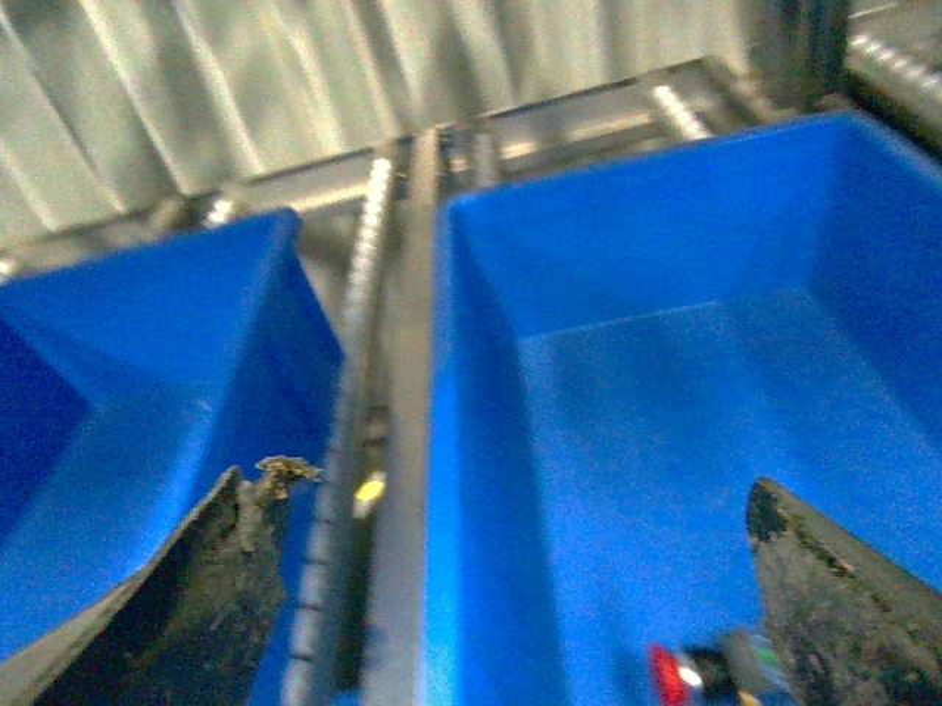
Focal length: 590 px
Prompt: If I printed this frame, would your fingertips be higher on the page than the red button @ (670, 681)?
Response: Yes.

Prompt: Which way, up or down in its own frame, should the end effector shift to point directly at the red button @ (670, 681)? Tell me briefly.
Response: Go down.

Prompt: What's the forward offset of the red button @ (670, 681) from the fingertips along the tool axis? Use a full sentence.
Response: The approach-axis offset between the TCP and the red button @ (670, 681) is 10.7 cm.

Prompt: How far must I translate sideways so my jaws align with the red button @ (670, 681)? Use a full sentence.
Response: The horizontal offset in the image from the tool tip to the red button @ (670, 681) is 9.8 cm right.

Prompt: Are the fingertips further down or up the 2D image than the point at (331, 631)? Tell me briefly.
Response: The fingertips are further up in the 2D image.

